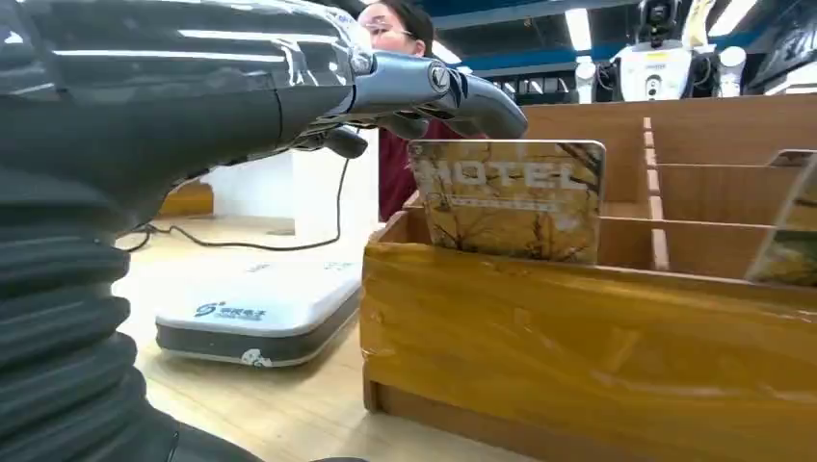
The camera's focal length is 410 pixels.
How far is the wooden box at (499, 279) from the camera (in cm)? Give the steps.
Real size ≈ 11.8 cm
Endpoints: (364, 279), (741, 279)
Size in the image = 741 - 364 = 377 px
Depth = focal length × real size / size in the image = 410 × 11.8 / 377 = 12.8 cm
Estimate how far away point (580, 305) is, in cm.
12.4
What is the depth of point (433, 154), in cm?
12.1
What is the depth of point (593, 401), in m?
0.128
